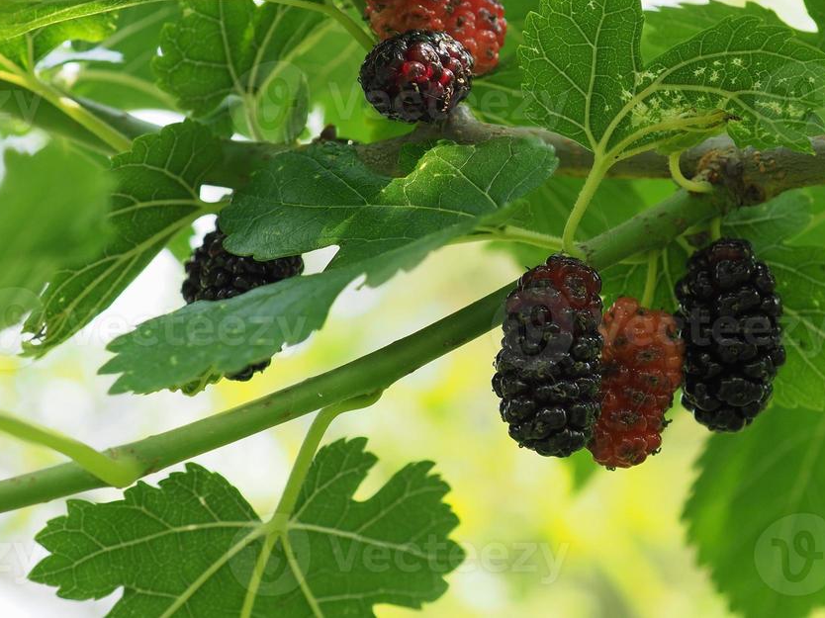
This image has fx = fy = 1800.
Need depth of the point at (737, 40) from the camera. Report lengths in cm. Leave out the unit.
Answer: 21.4
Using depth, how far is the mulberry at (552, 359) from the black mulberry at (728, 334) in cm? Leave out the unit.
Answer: 2.9
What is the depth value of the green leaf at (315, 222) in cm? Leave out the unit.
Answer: 22.2
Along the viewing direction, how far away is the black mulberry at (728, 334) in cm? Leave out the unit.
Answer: 23.0
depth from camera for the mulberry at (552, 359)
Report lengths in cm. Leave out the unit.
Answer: 21.1
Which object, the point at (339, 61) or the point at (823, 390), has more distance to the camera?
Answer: point at (339, 61)
